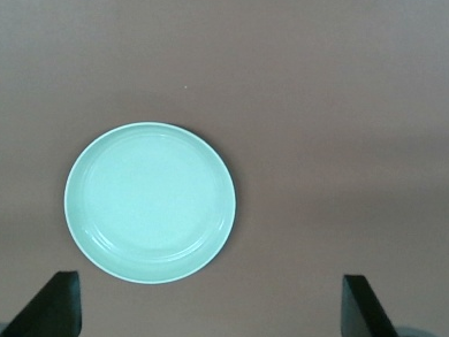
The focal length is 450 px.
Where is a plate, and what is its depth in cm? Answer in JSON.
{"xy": [151, 201], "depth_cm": 54.5}
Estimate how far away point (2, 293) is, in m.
0.556
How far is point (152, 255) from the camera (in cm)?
55.2
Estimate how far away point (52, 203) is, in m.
0.541
